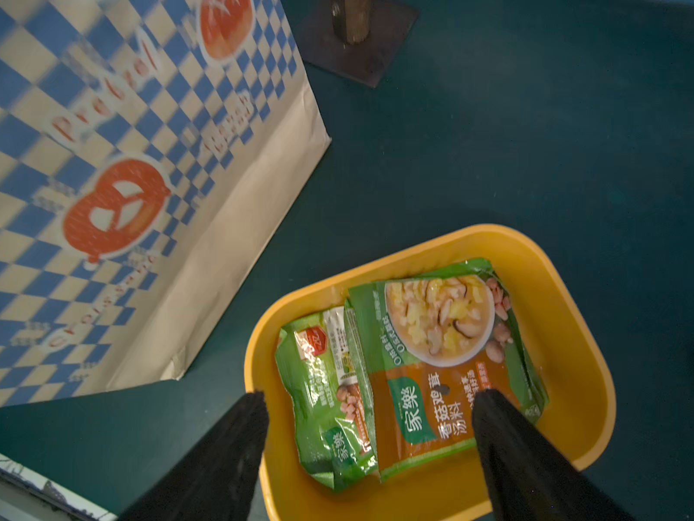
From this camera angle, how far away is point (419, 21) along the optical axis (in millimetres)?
405

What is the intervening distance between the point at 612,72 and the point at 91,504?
27.55 inches

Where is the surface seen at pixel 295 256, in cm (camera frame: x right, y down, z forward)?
(-5.4, -0.5, 31.7)

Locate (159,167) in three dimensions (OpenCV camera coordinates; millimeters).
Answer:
(-106, -49, 170)

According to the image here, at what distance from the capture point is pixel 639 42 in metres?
0.356

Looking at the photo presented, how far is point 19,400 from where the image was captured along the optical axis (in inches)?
6.27

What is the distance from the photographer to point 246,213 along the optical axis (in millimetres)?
267

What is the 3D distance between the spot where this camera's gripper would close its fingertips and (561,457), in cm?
5.3

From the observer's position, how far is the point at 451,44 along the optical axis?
387mm

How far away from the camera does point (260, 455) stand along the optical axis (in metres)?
0.097

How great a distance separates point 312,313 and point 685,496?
1.068ft

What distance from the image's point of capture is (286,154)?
280mm

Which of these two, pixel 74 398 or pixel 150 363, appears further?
pixel 74 398

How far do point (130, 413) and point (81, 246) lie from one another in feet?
0.668

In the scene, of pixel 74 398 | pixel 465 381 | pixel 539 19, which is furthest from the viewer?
pixel 539 19

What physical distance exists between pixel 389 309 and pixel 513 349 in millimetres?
107

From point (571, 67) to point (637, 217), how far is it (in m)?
0.205

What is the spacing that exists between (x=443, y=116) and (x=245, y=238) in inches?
10.67

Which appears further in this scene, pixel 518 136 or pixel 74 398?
pixel 518 136

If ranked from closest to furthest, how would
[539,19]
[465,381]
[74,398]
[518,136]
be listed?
[465,381], [74,398], [518,136], [539,19]

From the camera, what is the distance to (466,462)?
8.54 inches

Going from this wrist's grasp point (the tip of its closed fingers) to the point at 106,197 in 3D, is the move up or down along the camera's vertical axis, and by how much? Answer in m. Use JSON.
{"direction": "up", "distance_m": 0.077}

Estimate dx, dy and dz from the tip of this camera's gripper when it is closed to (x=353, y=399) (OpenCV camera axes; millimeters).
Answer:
(0, 58, 145)

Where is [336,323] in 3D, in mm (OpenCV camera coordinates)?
(-8, 51, 258)

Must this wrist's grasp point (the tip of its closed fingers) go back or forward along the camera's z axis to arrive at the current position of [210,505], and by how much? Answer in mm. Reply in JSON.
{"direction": "back", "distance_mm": 28}

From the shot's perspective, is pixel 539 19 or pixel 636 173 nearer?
pixel 636 173

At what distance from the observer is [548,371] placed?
0.802ft
